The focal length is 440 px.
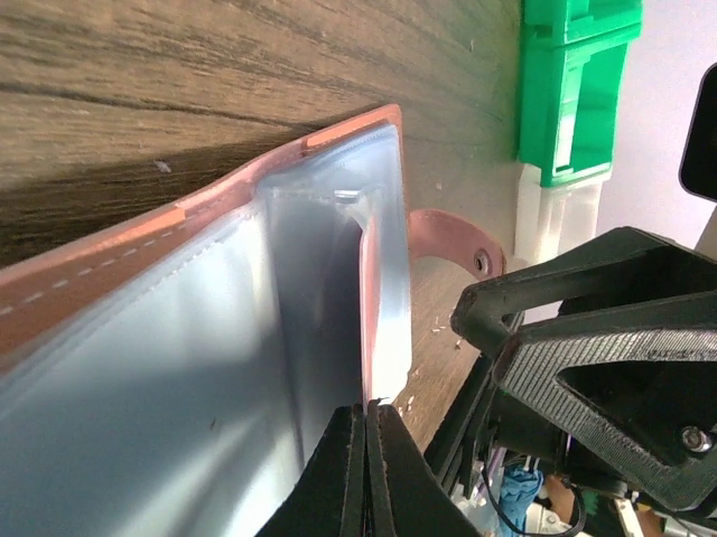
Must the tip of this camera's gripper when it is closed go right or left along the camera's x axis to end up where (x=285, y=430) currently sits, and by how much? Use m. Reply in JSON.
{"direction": "left", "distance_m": 0.020}

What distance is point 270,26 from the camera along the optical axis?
87mm

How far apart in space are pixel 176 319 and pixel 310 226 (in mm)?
37

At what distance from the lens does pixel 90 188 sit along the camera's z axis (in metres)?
0.060

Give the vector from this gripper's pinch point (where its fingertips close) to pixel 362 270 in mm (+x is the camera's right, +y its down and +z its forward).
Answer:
(-1, -35, 8)

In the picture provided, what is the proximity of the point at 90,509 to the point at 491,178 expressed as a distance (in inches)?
11.76

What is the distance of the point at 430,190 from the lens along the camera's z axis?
0.638 ft

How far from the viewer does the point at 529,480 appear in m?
0.768

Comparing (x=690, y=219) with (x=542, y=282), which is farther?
(x=690, y=219)

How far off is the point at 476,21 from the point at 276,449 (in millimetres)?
220

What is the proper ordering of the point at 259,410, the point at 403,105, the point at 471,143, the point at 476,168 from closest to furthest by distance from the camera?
1. the point at 259,410
2. the point at 403,105
3. the point at 471,143
4. the point at 476,168

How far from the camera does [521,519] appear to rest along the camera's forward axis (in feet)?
2.718

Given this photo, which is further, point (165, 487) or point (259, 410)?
point (259, 410)

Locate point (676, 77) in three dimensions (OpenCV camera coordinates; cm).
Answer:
(40.9, -25.5, 56.7)

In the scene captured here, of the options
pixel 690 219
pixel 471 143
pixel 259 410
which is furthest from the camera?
pixel 690 219

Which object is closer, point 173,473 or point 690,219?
point 173,473

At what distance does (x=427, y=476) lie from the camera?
63 millimetres

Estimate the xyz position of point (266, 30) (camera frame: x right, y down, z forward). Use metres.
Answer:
(-0.019, -0.048, 0.086)

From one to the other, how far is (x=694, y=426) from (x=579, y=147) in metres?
0.364

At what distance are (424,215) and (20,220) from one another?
0.452 ft

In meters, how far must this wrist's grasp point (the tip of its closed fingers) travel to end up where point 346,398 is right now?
0.020

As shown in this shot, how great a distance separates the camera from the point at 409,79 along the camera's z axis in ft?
0.507

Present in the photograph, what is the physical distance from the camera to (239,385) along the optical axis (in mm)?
89

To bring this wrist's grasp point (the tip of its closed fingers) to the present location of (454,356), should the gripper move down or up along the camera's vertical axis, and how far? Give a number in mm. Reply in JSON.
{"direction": "down", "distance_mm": 22}

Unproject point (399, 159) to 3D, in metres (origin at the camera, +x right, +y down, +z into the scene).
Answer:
(0.012, -0.036, 0.142)

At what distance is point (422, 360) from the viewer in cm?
22.6

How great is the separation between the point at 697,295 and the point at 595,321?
1.27 inches
